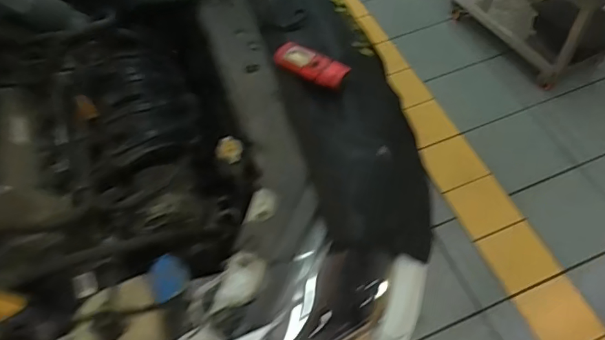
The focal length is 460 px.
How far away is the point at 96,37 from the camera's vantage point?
1.022m

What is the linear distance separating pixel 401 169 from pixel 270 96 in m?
0.285

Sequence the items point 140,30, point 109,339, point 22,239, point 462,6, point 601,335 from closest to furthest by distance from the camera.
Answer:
1. point 109,339
2. point 22,239
3. point 140,30
4. point 601,335
5. point 462,6

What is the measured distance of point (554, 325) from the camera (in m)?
1.371

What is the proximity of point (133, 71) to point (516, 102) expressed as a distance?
1.539 meters

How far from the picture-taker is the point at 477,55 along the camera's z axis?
2104 mm

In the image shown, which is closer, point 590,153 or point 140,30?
point 140,30

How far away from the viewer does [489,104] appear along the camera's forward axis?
1.886m

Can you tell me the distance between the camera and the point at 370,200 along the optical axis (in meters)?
0.747

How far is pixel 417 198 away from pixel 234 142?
0.358 m

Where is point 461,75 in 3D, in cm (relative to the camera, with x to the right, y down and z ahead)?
(67.3, -40.3, 190.1)

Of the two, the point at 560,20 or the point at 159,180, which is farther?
the point at 560,20

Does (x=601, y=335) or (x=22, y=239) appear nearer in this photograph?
(x=22, y=239)

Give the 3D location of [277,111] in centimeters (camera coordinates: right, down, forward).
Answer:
(-4.6, -10.9, 86.3)

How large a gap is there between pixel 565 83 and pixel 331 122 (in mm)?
1466

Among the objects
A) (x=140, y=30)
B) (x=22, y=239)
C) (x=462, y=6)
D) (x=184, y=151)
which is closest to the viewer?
(x=22, y=239)

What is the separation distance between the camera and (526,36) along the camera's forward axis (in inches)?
80.62

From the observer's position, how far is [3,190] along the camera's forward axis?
2.474 feet

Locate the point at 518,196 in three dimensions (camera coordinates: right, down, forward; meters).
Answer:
(0.882, 0.109, 1.833)

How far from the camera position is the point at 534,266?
1.405 meters

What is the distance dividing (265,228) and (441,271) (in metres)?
0.909

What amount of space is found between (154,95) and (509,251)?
45.65 inches

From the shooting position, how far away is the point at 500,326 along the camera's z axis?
4.260ft
